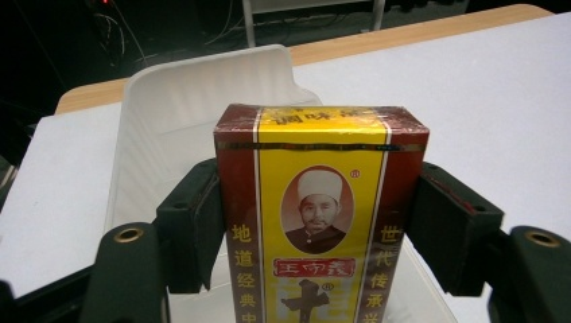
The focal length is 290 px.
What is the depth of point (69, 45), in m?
1.089
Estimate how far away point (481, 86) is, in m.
0.341
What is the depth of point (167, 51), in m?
1.510
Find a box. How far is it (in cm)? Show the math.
Position in the image: (319, 164)
Opposite edges: (225, 213), (406, 213)
Span in pixels = 406 - 225 = 181 px
Real span ≈ 5.3 cm
Depth = focal length * real span / span in pixels = 290 * 5.3 / 181 = 8.5 cm
